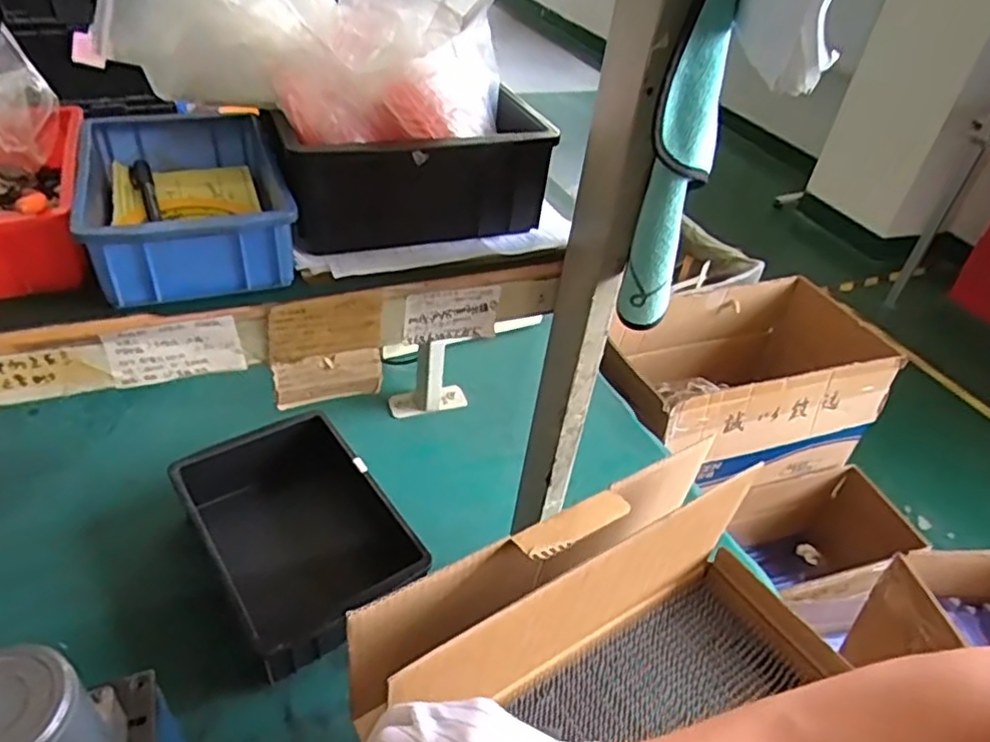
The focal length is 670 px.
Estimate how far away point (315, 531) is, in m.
0.754
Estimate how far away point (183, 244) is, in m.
0.465
